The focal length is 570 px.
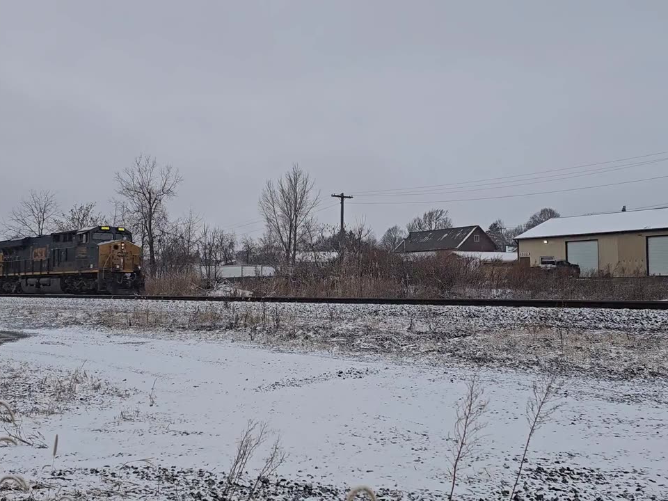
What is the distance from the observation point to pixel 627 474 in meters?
3.93

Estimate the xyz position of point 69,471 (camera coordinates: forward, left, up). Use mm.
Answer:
(3578, 1697, -1417)

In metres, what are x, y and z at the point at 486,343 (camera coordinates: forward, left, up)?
(9.34, -2.44, -1.49)

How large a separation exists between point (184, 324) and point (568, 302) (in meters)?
8.42

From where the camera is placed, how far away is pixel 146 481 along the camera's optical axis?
3483mm

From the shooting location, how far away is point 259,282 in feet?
73.5

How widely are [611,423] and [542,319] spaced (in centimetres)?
573

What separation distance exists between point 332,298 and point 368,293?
137 inches

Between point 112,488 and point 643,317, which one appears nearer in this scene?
point 112,488

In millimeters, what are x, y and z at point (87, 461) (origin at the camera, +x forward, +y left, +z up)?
(3815, 1683, -1442)

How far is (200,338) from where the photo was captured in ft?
37.7

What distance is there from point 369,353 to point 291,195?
3967 cm

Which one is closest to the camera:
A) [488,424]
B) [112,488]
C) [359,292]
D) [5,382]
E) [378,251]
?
[112,488]

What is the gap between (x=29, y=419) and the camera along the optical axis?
4.96 metres

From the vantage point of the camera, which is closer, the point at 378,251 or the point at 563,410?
the point at 563,410

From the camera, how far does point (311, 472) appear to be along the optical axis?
12.6ft

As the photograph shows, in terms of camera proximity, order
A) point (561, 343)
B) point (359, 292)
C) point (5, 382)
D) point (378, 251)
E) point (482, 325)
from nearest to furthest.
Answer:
point (5, 382), point (561, 343), point (482, 325), point (359, 292), point (378, 251)

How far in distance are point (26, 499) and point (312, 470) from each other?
176cm

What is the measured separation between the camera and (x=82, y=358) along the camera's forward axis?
883 cm

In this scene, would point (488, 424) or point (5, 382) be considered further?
point (5, 382)

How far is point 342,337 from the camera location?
1067 cm

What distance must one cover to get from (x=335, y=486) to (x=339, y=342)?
21.8 feet

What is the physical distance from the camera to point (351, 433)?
189 inches
